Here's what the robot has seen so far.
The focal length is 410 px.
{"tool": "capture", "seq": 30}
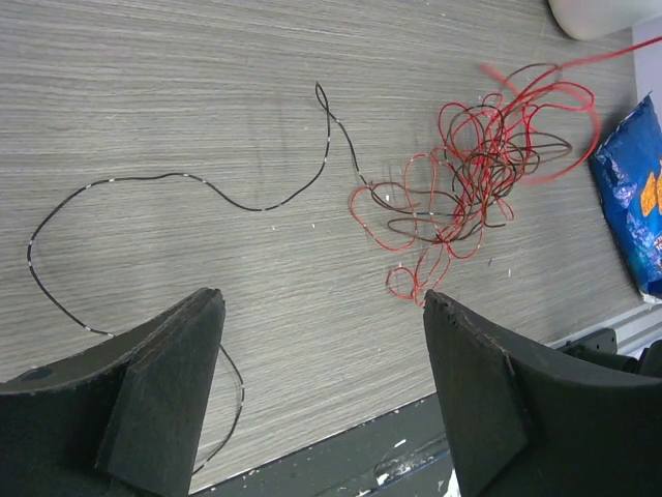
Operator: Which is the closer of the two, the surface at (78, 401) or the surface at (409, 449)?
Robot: surface at (78, 401)
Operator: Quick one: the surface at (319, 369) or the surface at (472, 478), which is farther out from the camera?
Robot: surface at (319, 369)
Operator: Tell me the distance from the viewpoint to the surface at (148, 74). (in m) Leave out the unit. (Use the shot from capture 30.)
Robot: 0.265
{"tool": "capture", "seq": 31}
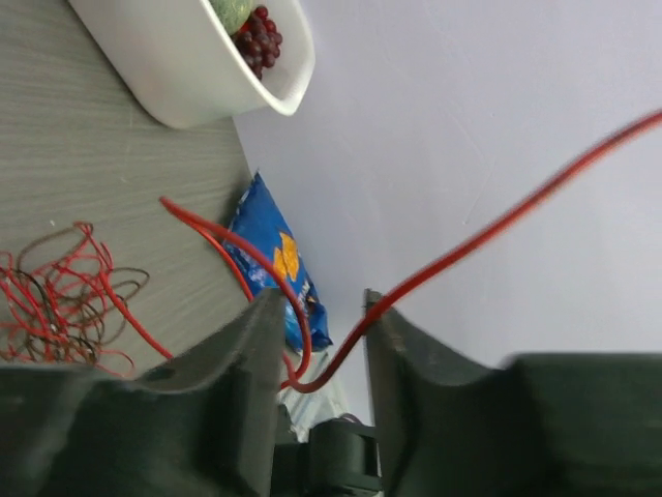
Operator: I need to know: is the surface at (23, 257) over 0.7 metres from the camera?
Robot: Nope
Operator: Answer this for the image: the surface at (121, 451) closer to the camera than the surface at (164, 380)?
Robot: Yep
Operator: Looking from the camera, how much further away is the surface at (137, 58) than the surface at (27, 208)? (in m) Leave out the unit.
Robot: 0.099
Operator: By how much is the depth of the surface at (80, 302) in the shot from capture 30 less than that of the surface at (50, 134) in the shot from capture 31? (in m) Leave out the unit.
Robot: 0.091
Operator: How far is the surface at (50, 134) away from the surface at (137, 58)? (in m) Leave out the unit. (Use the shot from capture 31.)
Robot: 0.120
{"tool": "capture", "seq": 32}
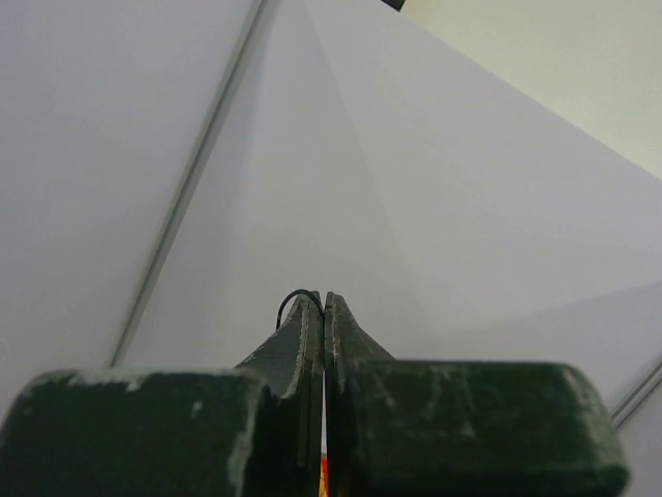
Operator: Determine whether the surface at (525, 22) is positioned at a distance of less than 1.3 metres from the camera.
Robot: Yep
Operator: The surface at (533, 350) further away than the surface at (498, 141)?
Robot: Yep
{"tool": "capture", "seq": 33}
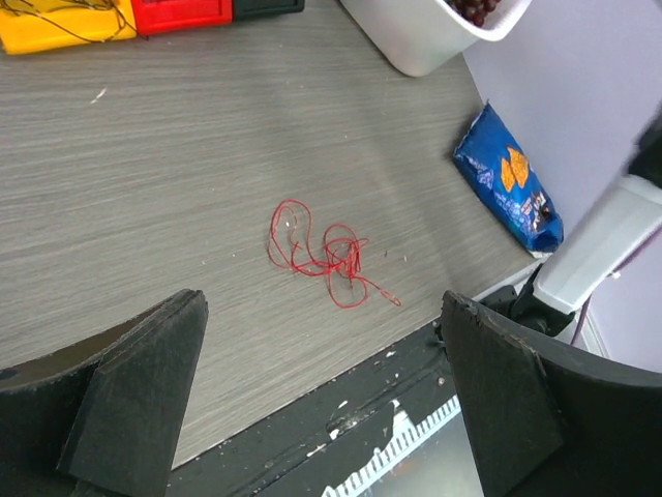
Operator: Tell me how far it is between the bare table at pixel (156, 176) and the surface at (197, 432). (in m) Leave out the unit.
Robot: 0.260
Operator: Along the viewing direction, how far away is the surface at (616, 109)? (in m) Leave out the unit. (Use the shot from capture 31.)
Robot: 0.571
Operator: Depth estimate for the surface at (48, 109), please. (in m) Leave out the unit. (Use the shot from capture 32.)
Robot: 0.309
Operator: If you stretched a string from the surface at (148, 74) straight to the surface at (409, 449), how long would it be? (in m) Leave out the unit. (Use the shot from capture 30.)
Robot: 0.368
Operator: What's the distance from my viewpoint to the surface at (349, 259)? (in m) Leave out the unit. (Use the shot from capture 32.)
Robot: 0.879
